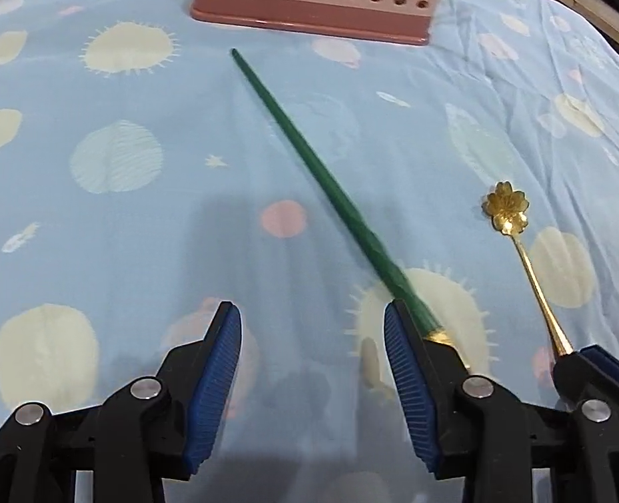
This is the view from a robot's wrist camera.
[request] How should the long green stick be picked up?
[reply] Gently, by its thicker end
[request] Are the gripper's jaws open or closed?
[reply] The gripper's jaws are open.
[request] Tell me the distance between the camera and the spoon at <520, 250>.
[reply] 0.187 m
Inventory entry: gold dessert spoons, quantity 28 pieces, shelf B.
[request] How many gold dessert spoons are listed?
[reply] The inventory lists 28 pieces.
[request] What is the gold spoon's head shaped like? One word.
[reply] Flower
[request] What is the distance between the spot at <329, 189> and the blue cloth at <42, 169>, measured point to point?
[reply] 0.139 m
